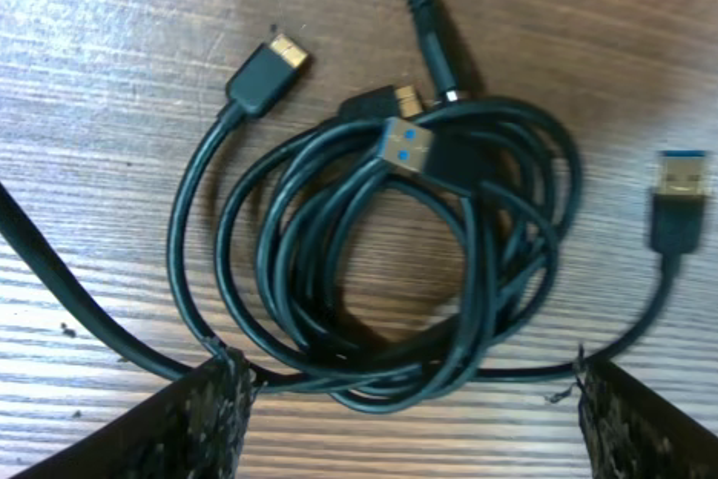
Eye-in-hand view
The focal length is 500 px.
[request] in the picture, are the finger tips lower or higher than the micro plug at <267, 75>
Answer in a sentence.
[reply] In the picture, the finger tips appear lower than the micro plug at <267, 75>.
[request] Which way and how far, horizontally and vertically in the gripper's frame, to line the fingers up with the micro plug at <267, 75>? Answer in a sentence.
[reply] The sideways and vertical offset from the gripper's axis to the micro plug at <267, 75> is 4.9 centimeters left and 3.9 centimeters up.
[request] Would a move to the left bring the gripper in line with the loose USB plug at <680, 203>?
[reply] No.
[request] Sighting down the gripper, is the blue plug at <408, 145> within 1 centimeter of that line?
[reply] No.
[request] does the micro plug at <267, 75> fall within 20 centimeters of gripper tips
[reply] Yes.
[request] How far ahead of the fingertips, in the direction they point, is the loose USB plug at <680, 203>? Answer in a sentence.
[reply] To be level with the loose USB plug at <680, 203>, the gripper must still advance 11.6 centimeters.
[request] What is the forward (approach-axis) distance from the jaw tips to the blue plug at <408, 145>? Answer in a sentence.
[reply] Along the tool axis, the blue plug at <408, 145> sits beyond the tool tip by 6.0 centimeters.
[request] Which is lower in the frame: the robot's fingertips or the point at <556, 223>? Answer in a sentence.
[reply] The robot's fingertips are lower in the frame.
